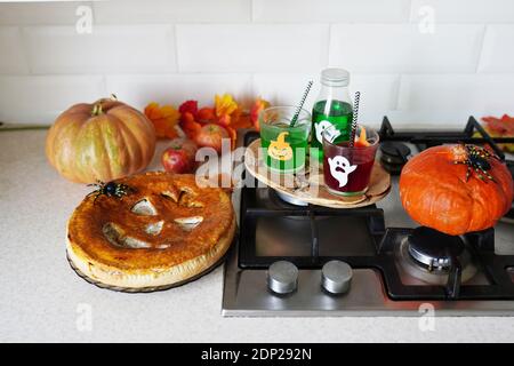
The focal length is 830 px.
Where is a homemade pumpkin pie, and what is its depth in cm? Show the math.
Location: (151, 231)
Edge pixels: (66, 247), (234, 216)
Size in pixels = sqrt((234 - 66)**2 + (247 - 216)**2) = 171 px
Real size ~ 26.7 cm
Depth = focal length * real size / size in pixels = 830 * 26.7 / 171 = 129.6 cm
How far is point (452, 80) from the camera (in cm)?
164.7
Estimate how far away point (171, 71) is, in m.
1.626
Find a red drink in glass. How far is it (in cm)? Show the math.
Location: (348, 162)
Edge pixels: (337, 193), (360, 127)
Size in pixels = sqrt((360 - 337)**2 + (193 - 127)**2) = 70 px
Real size ~ 11.3 cm
Depth = focal length * real size / size in pixels = 830 * 11.3 / 70 = 134.0 cm
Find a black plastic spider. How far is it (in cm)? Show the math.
Location: (110, 190)
Edge pixels: (86, 196), (135, 190)
Size in pixels = sqrt((135 - 86)**2 + (196 - 190)**2) = 49 px
Real size ~ 8.2 cm
Depth = focal length * real size / size in pixels = 830 * 8.2 / 49 = 138.9 cm
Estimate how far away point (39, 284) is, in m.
1.279
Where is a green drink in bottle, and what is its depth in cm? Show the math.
Location: (331, 109)
Edge pixels: (320, 160), (339, 69)
Size in pixels = sqrt((339 - 320)**2 + (160 - 69)**2) = 93 px
Real size ~ 16.2 cm
Depth = focal length * real size / size in pixels = 830 * 16.2 / 93 = 144.6 cm
